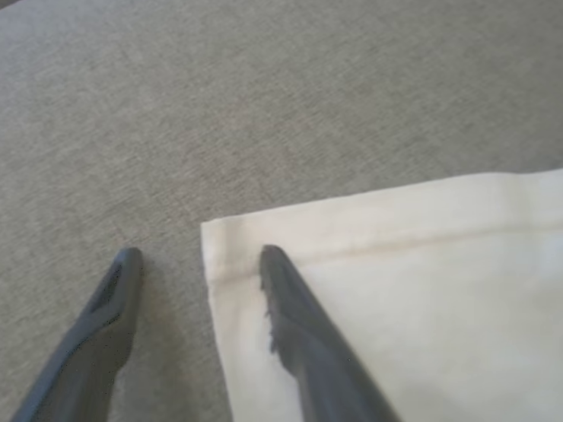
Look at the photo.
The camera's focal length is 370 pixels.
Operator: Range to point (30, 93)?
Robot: 106 millimetres
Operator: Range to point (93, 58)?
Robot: 114 millimetres
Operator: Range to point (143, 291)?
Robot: 92 millimetres
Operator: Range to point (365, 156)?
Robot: 117 millimetres
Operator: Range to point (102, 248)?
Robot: 94 millimetres
